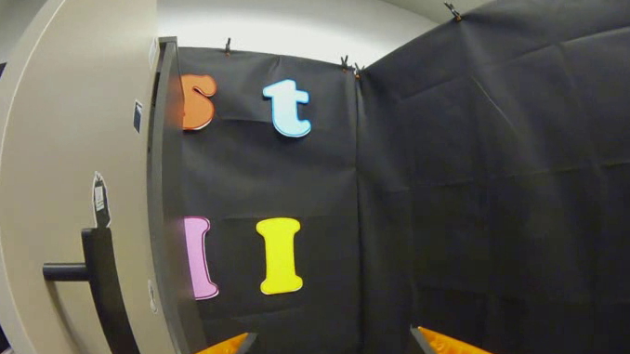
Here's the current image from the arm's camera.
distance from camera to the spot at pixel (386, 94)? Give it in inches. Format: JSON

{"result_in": 37.6}

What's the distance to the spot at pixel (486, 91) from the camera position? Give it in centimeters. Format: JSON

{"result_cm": 60.8}

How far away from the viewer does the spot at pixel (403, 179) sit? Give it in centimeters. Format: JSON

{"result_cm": 85.4}

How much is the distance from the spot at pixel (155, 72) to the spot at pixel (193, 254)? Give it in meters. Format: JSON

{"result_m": 0.609}

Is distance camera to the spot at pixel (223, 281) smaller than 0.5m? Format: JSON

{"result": false}

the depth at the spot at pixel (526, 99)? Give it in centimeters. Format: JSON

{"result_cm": 51.4}

